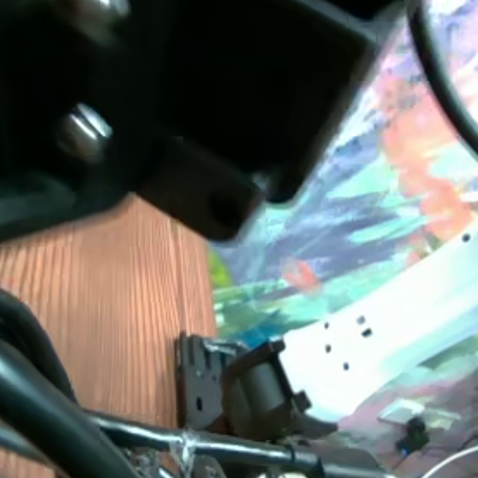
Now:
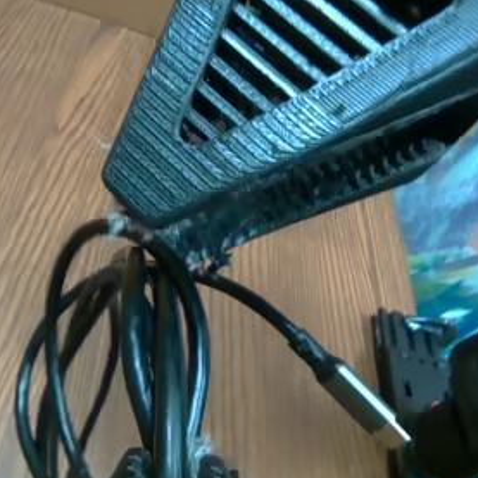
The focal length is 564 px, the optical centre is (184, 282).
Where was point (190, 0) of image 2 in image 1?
moved
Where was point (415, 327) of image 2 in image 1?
[212, 348]
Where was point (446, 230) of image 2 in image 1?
[262, 263]
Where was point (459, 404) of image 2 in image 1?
[230, 420]
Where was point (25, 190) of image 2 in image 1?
out of view
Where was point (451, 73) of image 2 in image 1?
moved
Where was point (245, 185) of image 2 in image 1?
moved
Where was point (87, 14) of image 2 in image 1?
out of view
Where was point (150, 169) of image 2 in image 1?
moved
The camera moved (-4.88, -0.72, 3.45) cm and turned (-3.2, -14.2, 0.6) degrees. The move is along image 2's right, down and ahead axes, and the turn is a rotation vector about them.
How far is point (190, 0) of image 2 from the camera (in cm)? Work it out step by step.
In image 1: it moved, so can't triangulate
Depth ≈ 9.8 cm
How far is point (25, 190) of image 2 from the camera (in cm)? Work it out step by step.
In image 1: out of view, so can't triangulate
Depth ≈ 54.9 cm
